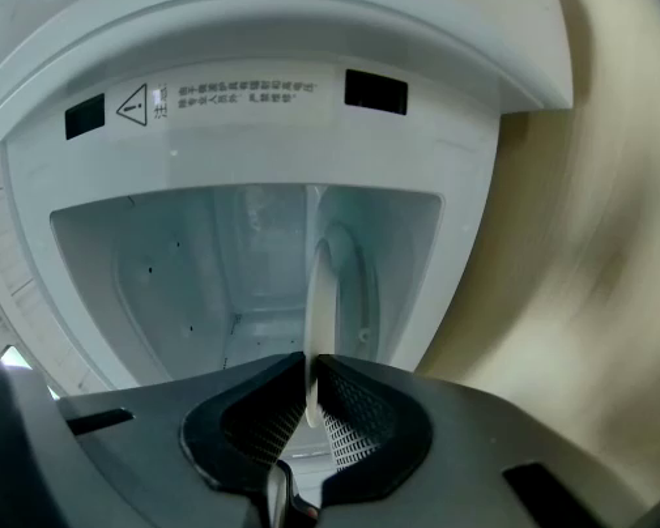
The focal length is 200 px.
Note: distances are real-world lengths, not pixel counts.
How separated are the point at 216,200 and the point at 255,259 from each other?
0.124 m

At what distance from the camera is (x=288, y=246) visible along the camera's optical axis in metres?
0.348

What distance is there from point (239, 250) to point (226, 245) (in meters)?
0.025

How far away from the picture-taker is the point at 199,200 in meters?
0.251

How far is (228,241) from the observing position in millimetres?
314

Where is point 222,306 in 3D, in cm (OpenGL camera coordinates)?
(-19.9, -8.2, -33.6)

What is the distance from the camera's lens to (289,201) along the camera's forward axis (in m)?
0.312

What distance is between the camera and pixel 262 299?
0.383 m

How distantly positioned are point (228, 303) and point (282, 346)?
0.443ft

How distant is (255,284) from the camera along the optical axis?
14.37 inches

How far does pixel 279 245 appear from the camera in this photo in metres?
0.342

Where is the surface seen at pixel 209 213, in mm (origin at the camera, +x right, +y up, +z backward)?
(-192, 80, -276)

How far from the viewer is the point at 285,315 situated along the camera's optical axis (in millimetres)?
391

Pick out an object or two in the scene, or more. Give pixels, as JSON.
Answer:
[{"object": "thin white plate", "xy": [318, 301]}]

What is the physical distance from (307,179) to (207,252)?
11.57 inches
